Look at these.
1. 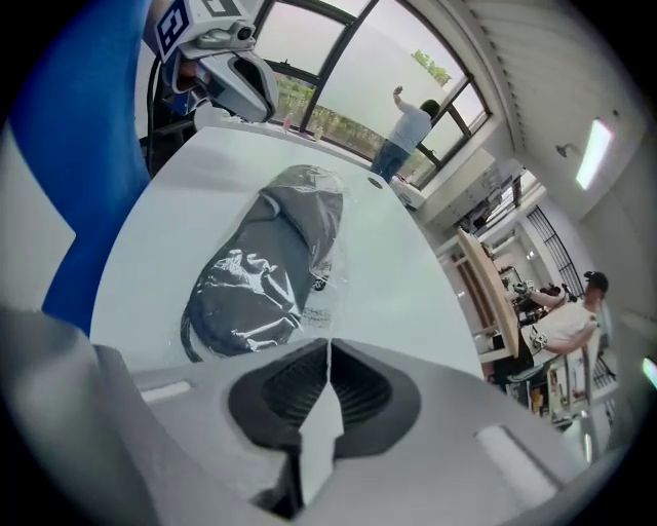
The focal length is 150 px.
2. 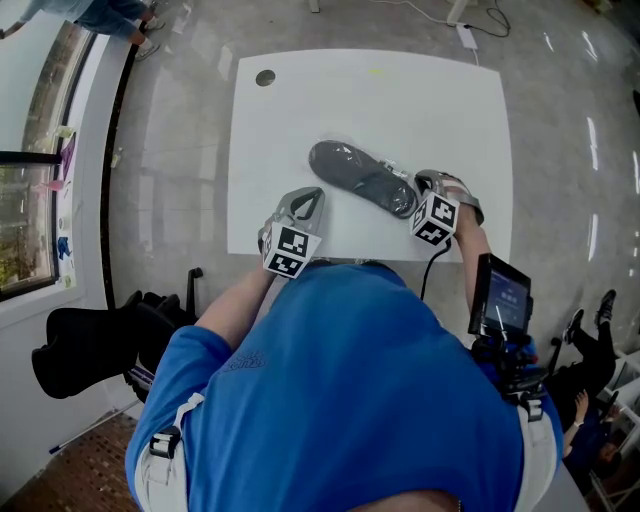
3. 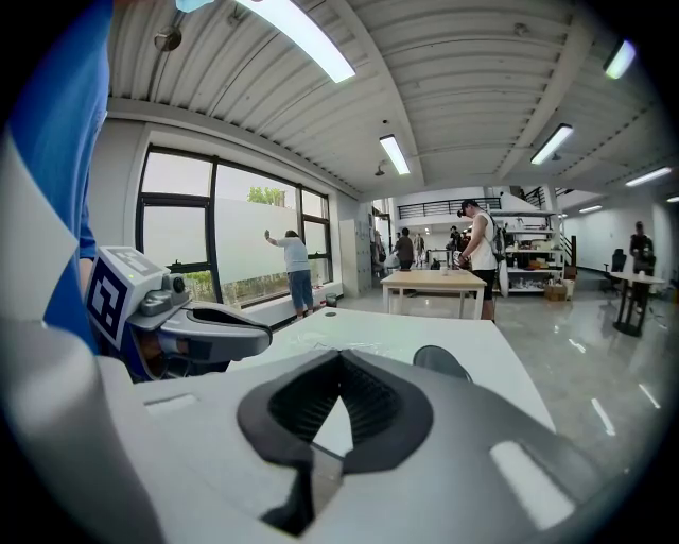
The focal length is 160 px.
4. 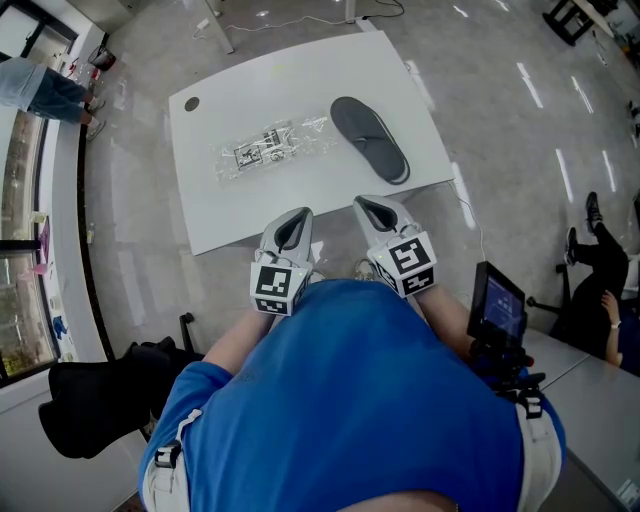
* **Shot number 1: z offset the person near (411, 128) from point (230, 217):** 121.4 cm.
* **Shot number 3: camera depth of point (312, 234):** 351.3 cm.
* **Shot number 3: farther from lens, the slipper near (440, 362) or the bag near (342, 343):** The bag.
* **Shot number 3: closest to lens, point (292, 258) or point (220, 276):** Point (220, 276).
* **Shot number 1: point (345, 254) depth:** 22.1 cm.
